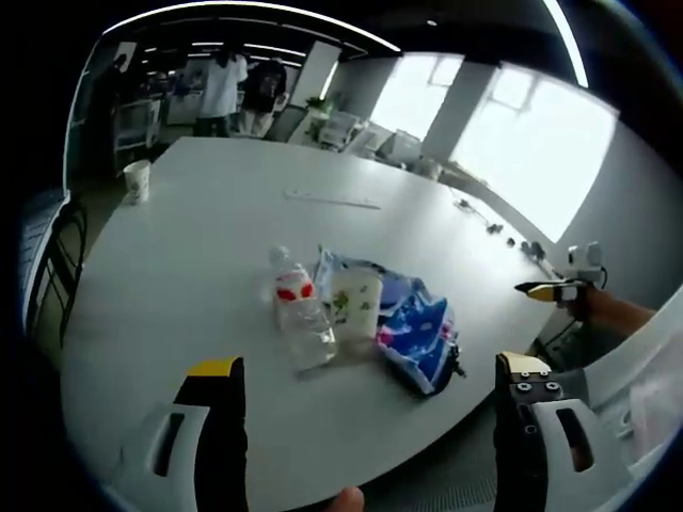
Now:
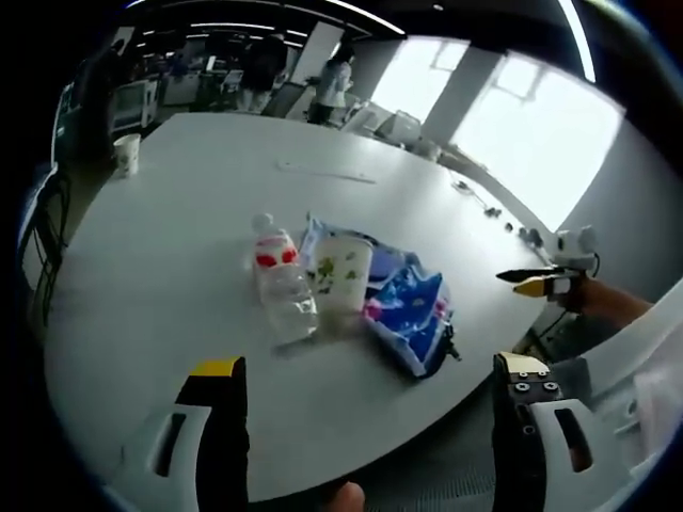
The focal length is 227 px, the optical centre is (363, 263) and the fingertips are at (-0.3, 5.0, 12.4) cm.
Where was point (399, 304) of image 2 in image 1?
[408, 329]
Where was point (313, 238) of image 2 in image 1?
[326, 269]
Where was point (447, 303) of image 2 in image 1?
[452, 325]
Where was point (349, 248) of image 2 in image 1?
[362, 281]
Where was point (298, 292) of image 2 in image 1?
[317, 323]
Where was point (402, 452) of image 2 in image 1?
[413, 463]
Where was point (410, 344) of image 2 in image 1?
[419, 365]
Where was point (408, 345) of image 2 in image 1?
[417, 366]
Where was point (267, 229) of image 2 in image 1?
[284, 264]
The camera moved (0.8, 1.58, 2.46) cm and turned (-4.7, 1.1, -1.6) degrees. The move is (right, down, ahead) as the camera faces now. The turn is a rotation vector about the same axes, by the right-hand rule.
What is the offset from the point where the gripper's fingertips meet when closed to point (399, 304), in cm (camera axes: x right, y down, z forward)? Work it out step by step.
In image 1: (408, 329)
Lens distortion: small
Without the rotation = (408, 329) rotated by (4.7, -1.1, 1.6) degrees = (401, 310)
Parallax in y = 310 − 304 = 6 px, too small to triangulate
Estimated depth ≈ 28.0 cm
Right of the camera ≈ 4.6 cm
Down from the camera ≈ 5.2 cm
Offset = (right, down, depth) − fingertips = (4.6, 5.2, 28.0) − (-0.3, 5.0, 12.4) = (4.9, 0.2, 15.6) cm
Between the fingers? no
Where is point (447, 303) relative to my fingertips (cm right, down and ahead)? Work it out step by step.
In image 1: (452, 325)
Lens distortion: small
Without the rotation = (452, 325) rotated by (4.7, -1.1, 1.6) degrees = (444, 307)
Parallax in y = 307 − 303 = 4 px, too small to triangulate
Estimated depth ≈ 32.5 cm
Right of the camera ≈ 12.8 cm
Down from the camera ≈ 6.1 cm
Offset = (right, down, depth) − fingertips = (12.8, 6.1, 32.5) − (-0.3, 5.0, 12.4) = (13.1, 1.1, 20.1) cm
Between the fingers? no
